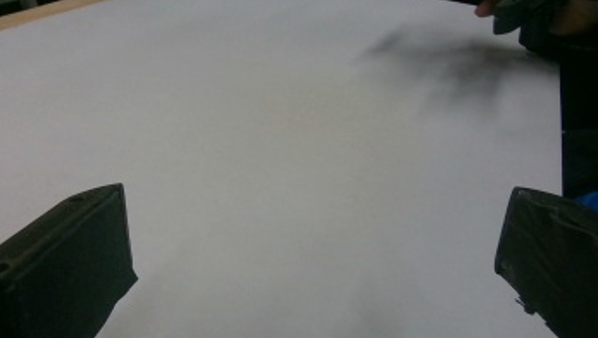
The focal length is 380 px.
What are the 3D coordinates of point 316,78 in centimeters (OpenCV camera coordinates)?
(1.5, -8.2, 34.5)

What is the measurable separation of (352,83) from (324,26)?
5.22 inches

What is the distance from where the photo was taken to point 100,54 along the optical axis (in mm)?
340

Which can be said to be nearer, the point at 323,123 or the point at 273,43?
the point at 323,123

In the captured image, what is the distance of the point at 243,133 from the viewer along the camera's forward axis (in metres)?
0.268

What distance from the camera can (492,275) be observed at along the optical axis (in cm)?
19.8

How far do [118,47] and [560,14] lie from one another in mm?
431

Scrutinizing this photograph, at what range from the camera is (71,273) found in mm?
68

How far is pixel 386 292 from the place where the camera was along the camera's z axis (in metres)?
0.183

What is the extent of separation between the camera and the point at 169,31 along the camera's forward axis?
15.45 inches

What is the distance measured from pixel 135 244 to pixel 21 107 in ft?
0.549

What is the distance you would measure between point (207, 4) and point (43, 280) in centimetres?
46.7

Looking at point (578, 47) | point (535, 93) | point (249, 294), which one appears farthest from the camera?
point (578, 47)

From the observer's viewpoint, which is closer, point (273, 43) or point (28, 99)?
point (28, 99)

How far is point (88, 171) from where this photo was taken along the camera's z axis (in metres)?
0.222

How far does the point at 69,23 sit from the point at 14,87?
13.4 centimetres

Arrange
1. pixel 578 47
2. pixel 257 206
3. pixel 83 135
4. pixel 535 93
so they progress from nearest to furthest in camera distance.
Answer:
pixel 257 206 → pixel 83 135 → pixel 535 93 → pixel 578 47

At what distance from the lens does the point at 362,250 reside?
0.200 m

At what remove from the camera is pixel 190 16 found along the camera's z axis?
428 mm

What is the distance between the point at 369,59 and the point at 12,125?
1.025 feet

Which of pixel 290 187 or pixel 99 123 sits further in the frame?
pixel 99 123

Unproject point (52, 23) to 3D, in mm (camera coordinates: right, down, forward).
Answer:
(-258, -152, 380)

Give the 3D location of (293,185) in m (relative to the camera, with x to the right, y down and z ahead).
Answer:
(-0.004, 0.010, 0.233)
